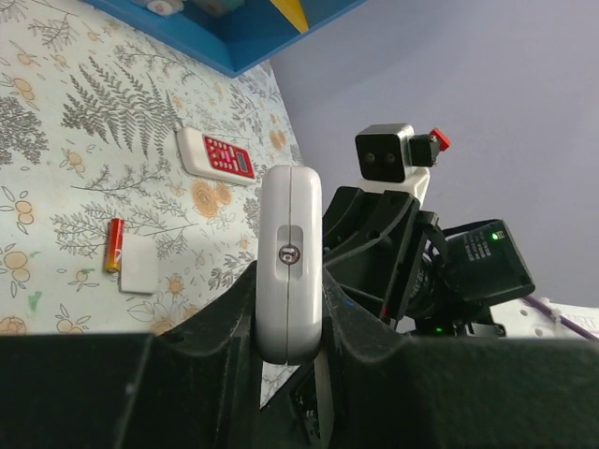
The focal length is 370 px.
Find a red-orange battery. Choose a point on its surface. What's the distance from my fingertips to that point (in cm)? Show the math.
Where the fingertips would meet: pixel (288, 272), depth ~ 14.9 cm
Red-orange battery: pixel (117, 224), depth ~ 29.0 cm
Ahead = object depth - fingertip depth = 29.0 - 14.9 = 14.1 cm
Right of the fingertips ~ -13.7 cm
Down from the fingertips ~ -2.1 cm
Straight-line distance = sqrt(ahead**2 + right**2 + down**2) = sqrt(14.1**2 + (-13.7)**2 + (-2.1)**2) = 19.8 cm
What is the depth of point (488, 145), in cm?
66.9
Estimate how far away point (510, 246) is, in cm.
27.6
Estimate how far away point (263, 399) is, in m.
0.394
